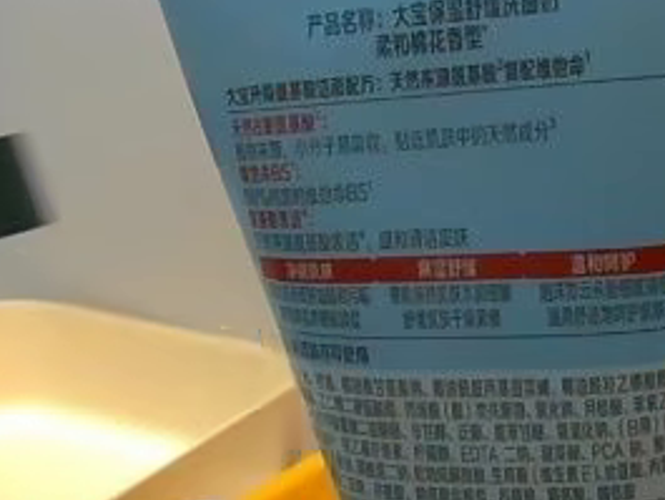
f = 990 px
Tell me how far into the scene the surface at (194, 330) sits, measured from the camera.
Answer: approx. 0.634 metres
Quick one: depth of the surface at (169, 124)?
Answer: approx. 0.613 metres
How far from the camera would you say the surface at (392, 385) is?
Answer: approx. 0.104 metres
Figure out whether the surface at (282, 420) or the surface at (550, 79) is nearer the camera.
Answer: the surface at (550, 79)
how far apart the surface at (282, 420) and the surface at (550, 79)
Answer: approx. 0.481 metres
